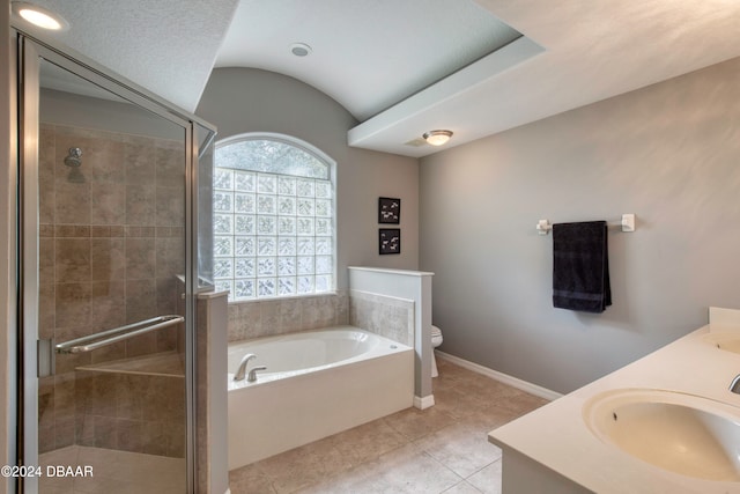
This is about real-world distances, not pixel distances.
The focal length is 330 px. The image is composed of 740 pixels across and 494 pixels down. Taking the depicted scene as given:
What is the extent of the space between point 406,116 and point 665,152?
5.94 feet

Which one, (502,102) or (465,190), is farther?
(465,190)

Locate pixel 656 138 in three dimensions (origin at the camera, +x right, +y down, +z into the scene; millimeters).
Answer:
(1907, -724, 2197)

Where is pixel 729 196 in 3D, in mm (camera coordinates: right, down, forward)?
(2103, -298, 1932)

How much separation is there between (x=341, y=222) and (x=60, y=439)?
2.57 m

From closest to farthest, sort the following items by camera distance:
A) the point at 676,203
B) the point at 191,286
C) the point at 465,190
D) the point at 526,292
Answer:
the point at 191,286
the point at 676,203
the point at 526,292
the point at 465,190

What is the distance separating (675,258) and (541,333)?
1.10 meters

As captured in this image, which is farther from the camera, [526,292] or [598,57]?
[526,292]

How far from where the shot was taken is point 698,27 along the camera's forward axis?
162cm

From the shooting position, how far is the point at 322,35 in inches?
96.1

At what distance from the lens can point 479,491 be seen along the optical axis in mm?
1760

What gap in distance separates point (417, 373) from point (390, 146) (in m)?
2.31

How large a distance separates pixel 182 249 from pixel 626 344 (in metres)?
2.96

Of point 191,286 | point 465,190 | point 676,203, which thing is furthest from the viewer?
point 465,190

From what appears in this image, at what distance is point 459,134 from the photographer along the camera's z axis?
10.5 ft

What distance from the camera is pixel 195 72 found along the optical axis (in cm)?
200

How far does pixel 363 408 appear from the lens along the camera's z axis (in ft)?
8.03

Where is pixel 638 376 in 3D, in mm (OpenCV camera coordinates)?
(928, 447, 1138)

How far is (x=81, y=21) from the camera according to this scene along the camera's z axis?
1.51 metres

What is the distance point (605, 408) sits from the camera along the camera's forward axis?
3.09 ft

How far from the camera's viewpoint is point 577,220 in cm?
259

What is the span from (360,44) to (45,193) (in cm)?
219
